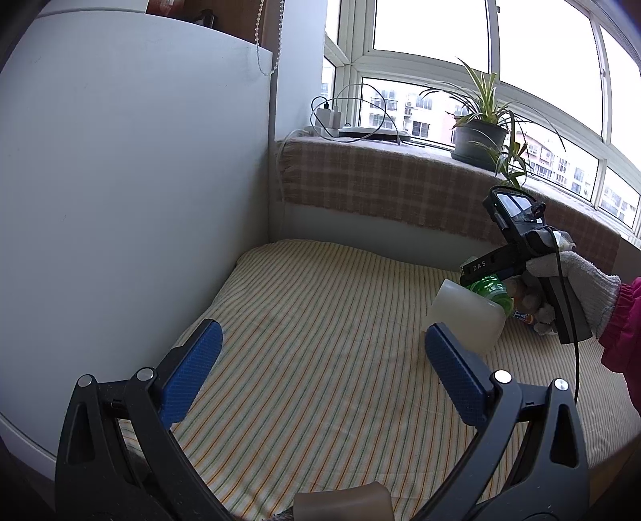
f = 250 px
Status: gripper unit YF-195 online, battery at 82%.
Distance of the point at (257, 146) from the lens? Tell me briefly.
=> Roughly 17.4 in.
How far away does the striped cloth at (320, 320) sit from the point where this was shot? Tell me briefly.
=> Maybe 12.2 in.
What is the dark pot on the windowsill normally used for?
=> It is normally used for holding soil and growing a plant.
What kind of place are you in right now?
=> I'm indoors beside a large window, with a striped fabric surface in front of me.
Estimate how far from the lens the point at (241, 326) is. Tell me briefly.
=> Roughly 11.2 in from the viewpoint.
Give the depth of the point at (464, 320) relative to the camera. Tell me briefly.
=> That's 9.5 in.
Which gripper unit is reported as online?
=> The gripper unit reported as online is YF-195.
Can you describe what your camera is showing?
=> A gripper with blue pads is over a striped fabric surface by a window, while a gloved hand on the right holds a black device next to a green item and a whitish cylinder.
